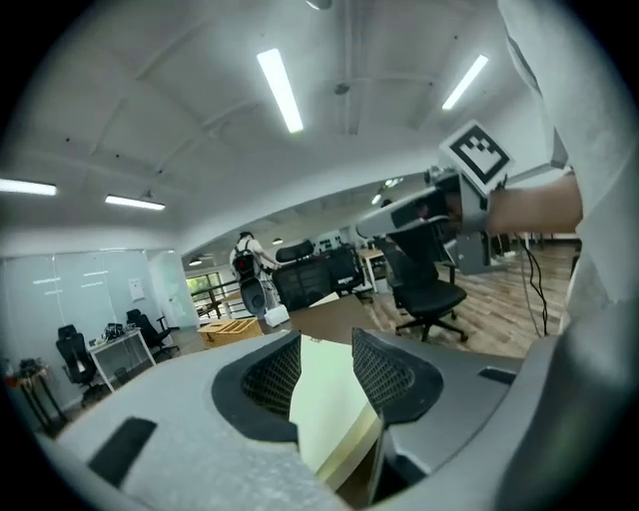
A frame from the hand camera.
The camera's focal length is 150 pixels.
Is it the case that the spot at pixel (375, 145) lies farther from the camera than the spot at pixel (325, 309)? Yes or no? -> Yes
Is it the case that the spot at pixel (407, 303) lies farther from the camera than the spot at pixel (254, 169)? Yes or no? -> No
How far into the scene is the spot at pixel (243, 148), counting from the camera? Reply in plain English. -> The range from the camera to the spot at pixel (243, 148) is 8.6 feet.
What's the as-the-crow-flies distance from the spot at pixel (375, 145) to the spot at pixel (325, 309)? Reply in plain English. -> The estimated distance from the spot at pixel (325, 309) to the spot at pixel (375, 145) is 11.6 feet.
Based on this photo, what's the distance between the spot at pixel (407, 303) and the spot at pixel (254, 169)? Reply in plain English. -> The segment joining the spot at pixel (407, 303) and the spot at pixel (254, 169) has a length of 12.4 feet.
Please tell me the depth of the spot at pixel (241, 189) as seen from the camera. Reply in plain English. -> In camera coordinates, the spot at pixel (241, 189) has a depth of 9.9 feet.
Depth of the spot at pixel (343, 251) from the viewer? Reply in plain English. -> From where the picture was taken, the spot at pixel (343, 251) is about 9.2 feet away.
